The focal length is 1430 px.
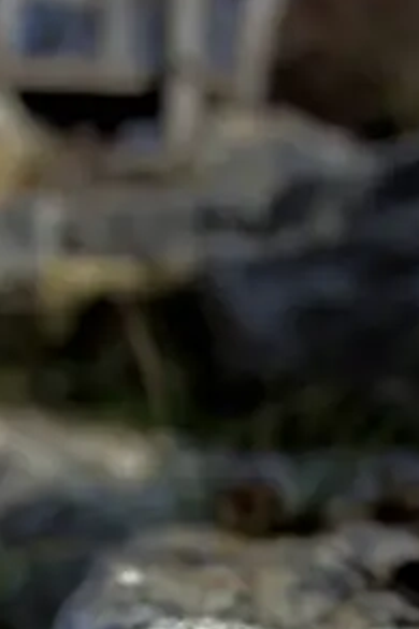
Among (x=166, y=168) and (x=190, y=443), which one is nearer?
(x=190, y=443)

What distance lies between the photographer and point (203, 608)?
105 centimetres

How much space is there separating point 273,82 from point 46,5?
13.1 feet

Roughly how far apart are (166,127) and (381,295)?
2858mm

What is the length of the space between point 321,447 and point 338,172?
2.19 m

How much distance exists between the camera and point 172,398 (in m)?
2.98

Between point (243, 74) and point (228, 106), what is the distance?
165 millimetres

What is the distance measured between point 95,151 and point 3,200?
2.87ft

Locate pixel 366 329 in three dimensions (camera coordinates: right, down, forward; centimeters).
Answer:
(33, 3, 300)

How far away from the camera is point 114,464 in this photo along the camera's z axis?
2.33 meters

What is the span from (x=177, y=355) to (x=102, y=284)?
454mm

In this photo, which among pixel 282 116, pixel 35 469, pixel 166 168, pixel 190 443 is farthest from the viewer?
pixel 282 116

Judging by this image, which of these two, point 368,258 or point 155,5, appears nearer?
point 368,258

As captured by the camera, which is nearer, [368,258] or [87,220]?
[368,258]

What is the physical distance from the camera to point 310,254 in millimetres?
3177

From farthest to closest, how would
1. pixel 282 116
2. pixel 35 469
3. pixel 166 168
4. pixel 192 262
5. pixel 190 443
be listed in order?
pixel 282 116
pixel 166 168
pixel 192 262
pixel 190 443
pixel 35 469

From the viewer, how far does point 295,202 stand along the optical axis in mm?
4316

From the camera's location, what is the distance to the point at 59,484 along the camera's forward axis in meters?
2.10

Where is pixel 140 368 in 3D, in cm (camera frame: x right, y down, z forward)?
(-15, 12, 312)

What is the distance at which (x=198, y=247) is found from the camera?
4.05m

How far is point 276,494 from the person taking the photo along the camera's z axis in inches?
73.4

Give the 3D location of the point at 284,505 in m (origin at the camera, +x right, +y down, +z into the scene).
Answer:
(0.10, 0.24, 1.82)

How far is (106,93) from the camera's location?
598 cm
